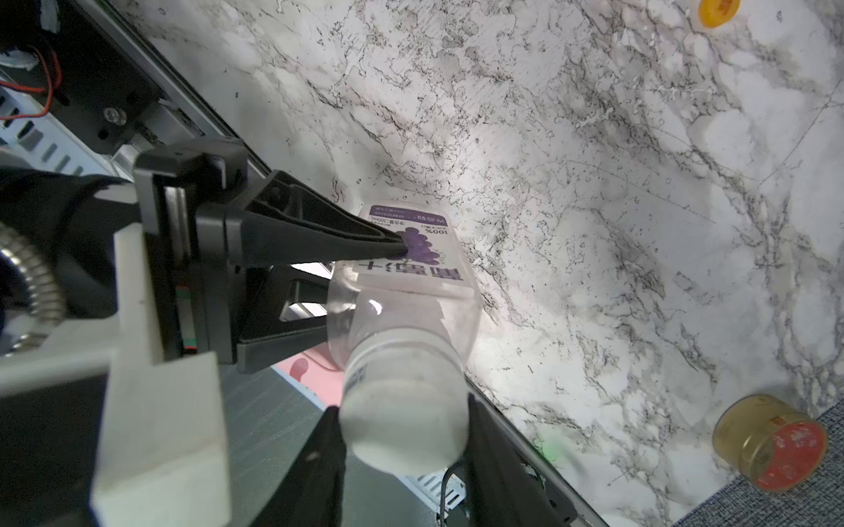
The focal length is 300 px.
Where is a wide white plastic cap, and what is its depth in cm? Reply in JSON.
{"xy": [405, 407], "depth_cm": 8.0}
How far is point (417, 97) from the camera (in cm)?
25.2
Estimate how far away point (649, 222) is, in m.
0.300
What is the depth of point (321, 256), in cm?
13.8
